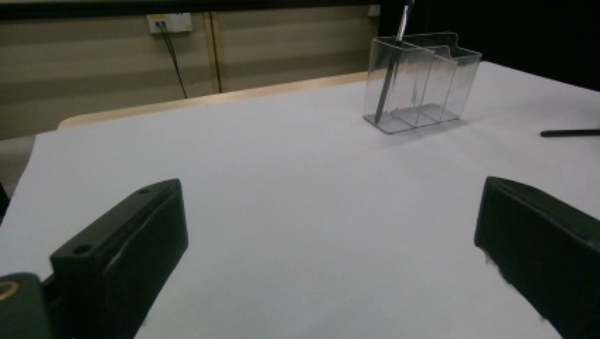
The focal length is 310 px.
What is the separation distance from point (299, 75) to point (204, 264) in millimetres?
1650

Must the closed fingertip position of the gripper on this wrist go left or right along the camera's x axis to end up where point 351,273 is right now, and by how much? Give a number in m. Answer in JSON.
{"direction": "right", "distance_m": 0.025}

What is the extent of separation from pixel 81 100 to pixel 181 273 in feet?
4.537

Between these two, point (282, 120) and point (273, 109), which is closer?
point (282, 120)

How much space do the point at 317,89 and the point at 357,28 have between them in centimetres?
149.4

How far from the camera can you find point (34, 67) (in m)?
1.129

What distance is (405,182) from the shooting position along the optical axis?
293 mm

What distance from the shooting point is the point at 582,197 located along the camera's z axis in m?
0.279

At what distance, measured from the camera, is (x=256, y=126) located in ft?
1.270

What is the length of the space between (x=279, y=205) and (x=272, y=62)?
1.493 meters

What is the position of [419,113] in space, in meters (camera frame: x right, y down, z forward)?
(0.145, -0.069, 0.373)

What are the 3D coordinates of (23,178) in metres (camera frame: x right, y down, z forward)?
(-0.265, 0.008, 0.291)

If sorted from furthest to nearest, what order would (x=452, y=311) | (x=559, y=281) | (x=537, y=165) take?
(x=537, y=165) > (x=452, y=311) > (x=559, y=281)

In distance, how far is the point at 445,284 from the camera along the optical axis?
7.87 inches

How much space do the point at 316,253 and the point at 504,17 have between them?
1.250 metres

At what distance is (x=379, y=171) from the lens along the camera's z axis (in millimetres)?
309

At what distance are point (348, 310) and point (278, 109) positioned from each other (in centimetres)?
30.6

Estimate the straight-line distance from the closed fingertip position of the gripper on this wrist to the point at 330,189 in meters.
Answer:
0.171

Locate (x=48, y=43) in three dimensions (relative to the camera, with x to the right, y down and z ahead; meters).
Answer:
(-0.925, -0.467, 1.120)

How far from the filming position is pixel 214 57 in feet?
4.764

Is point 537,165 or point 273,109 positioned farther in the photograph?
point 273,109

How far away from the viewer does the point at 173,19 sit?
127.0 centimetres

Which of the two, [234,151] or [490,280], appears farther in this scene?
[234,151]

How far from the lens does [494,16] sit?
110.3 centimetres

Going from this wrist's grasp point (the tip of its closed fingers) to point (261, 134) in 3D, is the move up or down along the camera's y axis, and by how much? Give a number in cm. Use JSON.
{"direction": "up", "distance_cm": 4.9}

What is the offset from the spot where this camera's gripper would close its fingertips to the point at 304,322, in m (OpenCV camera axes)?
(-0.007, 0.081, 0.064)

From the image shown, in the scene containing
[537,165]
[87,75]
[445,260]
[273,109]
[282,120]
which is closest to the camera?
[445,260]
